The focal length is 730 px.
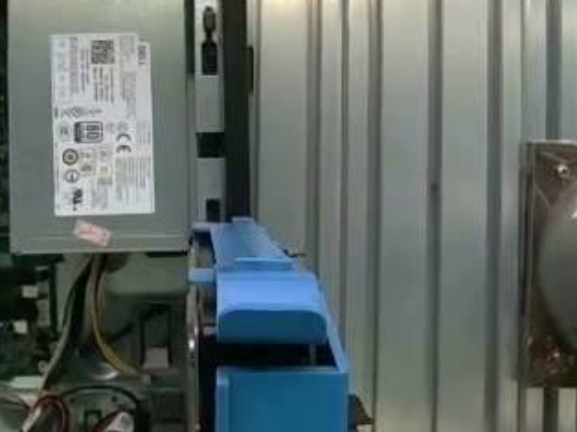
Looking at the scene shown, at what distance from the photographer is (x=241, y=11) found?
0.29 m

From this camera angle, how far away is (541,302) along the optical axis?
49.6 cm

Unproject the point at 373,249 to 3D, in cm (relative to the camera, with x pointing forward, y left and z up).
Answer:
(49.0, -5.5, -2.1)

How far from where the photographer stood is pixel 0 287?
432mm

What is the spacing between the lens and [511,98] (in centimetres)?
49.2

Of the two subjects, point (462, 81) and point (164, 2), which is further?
point (462, 81)

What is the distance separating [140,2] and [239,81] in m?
0.06

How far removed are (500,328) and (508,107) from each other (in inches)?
5.69

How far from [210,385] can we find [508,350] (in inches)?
16.67

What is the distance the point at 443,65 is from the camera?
1.587 feet

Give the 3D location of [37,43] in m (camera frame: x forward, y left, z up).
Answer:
(0.296, 0.107, 0.073)

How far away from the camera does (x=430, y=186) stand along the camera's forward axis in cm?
49.2

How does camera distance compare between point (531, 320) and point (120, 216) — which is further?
point (531, 320)

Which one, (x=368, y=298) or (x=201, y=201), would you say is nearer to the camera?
(x=201, y=201)

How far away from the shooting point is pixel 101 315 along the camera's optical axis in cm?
45.5

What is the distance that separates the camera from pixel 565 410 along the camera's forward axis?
0.51 meters

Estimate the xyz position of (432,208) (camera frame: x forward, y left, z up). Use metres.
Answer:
(0.494, -0.093, 0.006)

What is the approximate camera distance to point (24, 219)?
30.1 centimetres

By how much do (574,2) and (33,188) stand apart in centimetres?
37.7

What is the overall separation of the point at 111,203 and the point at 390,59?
24.4 cm

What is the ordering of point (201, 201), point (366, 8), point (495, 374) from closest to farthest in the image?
point (201, 201)
point (366, 8)
point (495, 374)

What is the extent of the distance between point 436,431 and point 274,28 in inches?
11.13

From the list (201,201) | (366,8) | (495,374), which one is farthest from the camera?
(495,374)
